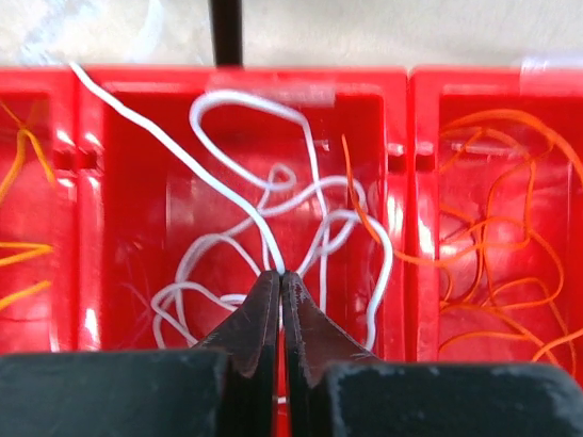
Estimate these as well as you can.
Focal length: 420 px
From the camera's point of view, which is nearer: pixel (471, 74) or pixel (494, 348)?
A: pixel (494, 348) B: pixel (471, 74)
B: pixel (471, 74)
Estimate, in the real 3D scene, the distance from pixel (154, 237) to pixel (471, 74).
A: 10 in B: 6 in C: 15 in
B: 6 in
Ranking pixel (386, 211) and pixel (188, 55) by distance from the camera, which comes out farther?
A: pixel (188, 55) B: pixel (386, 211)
A: pixel (188, 55)
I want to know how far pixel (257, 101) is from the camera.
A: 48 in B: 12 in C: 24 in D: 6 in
D: 6 in
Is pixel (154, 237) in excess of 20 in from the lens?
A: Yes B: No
B: No
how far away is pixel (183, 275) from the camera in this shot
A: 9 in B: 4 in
A: 9 in
